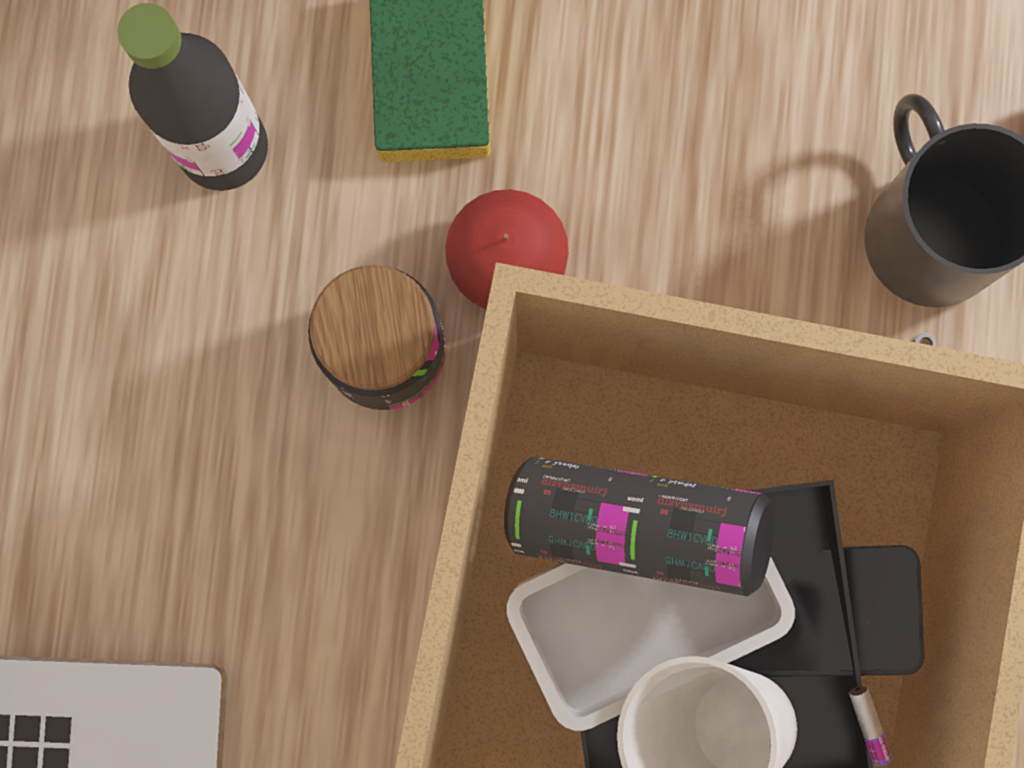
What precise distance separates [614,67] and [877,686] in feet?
1.407

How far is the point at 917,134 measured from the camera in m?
1.138

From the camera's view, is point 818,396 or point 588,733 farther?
point 818,396

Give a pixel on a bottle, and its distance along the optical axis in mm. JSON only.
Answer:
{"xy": [192, 100], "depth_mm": 976}

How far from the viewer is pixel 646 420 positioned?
1.113 m

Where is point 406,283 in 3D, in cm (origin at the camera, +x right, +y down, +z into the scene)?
(-6.2, -5.9, 102.7)

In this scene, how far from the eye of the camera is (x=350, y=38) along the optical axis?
1148mm

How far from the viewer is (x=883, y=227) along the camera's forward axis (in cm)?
107.1

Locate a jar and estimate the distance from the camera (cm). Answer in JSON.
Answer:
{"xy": [377, 337], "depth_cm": 102.3}

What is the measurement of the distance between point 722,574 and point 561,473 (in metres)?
0.101

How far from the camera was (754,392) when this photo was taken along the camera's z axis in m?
1.096

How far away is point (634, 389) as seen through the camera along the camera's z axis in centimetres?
111.5

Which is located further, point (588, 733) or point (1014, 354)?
point (1014, 354)

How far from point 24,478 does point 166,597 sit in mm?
119

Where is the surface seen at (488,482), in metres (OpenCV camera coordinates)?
(-0.014, 0.059, 1.053)

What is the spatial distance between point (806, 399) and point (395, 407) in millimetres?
256

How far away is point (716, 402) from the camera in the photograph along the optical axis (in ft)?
3.654

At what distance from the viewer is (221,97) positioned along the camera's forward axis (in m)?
0.993

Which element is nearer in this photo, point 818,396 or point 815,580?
point 815,580
